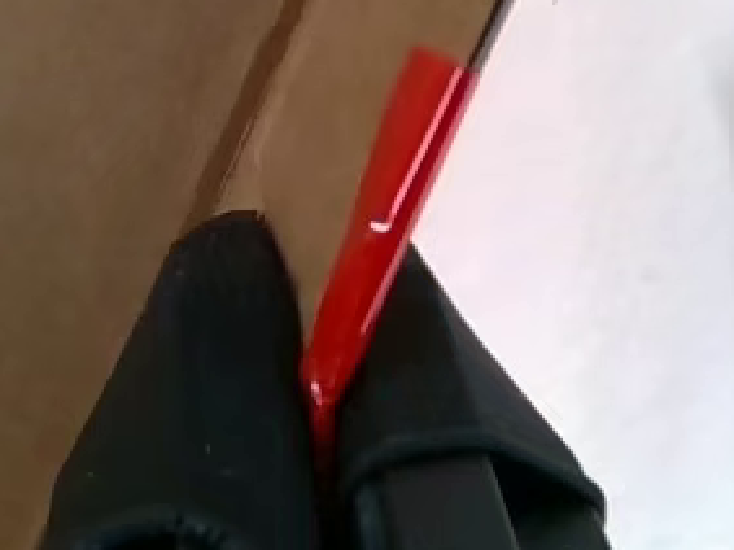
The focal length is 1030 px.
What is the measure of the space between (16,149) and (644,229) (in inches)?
4.10

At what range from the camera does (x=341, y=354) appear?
0.067 metres

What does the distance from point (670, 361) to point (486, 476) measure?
0.125m

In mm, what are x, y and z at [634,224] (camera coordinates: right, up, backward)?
(43, 9, -177)

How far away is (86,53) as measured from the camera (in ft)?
0.521

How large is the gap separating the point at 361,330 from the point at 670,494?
0.130 m

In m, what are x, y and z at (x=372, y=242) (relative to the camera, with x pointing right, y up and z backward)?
(0.000, 0.002, -0.067)

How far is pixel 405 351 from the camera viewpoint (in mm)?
67

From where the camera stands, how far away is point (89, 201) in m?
0.163

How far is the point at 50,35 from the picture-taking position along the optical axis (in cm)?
15.8

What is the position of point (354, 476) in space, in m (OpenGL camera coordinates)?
(-0.001, -0.012, -0.063)

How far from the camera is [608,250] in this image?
0.583ft

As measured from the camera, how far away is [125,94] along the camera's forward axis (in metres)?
0.160

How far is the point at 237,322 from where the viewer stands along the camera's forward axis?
70 millimetres

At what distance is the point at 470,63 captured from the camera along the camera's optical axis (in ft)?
0.212
